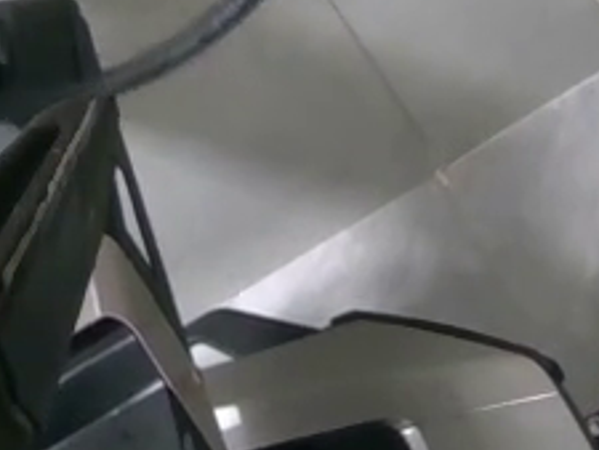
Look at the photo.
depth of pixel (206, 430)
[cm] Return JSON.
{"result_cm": 41.1}
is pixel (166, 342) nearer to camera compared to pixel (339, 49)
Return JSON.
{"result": true}
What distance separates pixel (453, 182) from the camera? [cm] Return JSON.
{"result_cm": 97.3}
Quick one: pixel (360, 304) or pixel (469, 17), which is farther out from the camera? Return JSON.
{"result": "pixel (360, 304)"}
